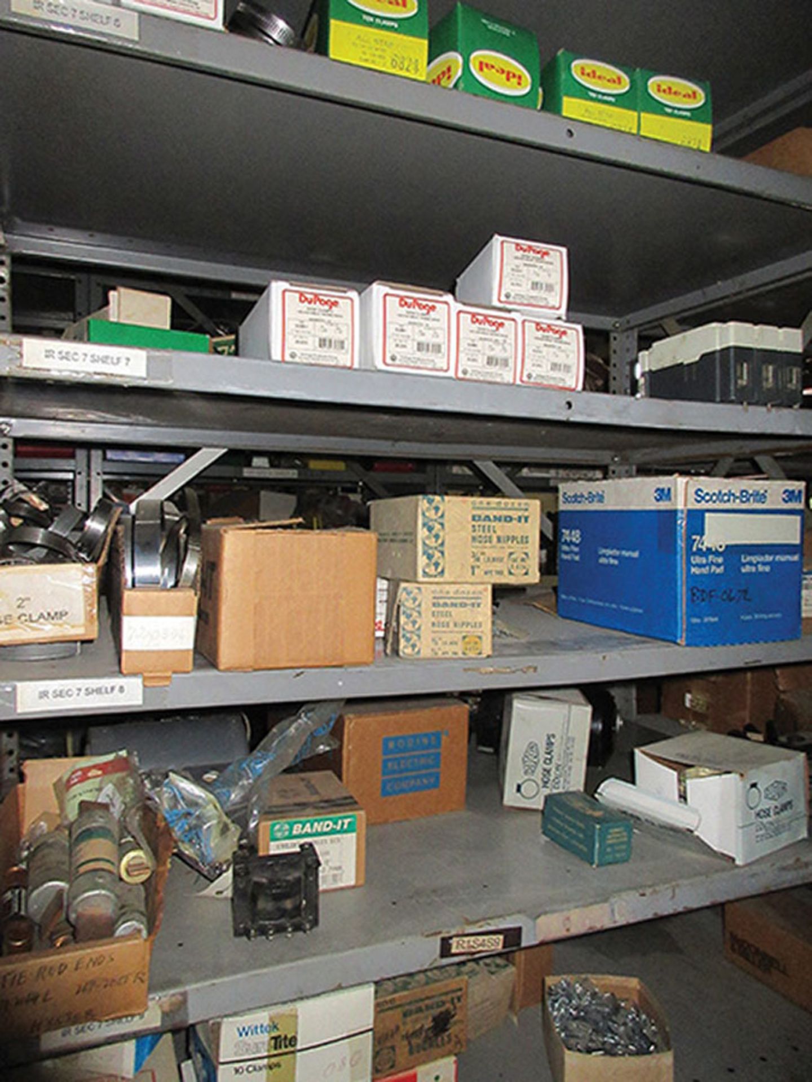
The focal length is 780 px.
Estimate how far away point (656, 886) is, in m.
0.794
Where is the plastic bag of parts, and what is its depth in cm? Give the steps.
Pixel: (277, 754)
Edge pixels: (220, 801), (342, 701)
Span in the image = √((342 - 220)² + (801 - 701)²) = 158 px
Actual span ≈ 18.1 cm
Distance = focal length × actual span / span in the image = 780 × 18.1 / 158 = 89.4 cm
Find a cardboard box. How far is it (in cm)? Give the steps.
Pixel: (286, 596)
Edge pixels: (202, 596), (373, 598)
Span in the image = √((373 - 202)² + (598 - 596)²) = 171 px
Actual span ≈ 15.0 cm
Distance = focal length × actual span / span in the image = 780 × 15.0 / 171 = 68.4 cm
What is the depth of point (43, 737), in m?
1.004
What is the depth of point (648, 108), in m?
0.765
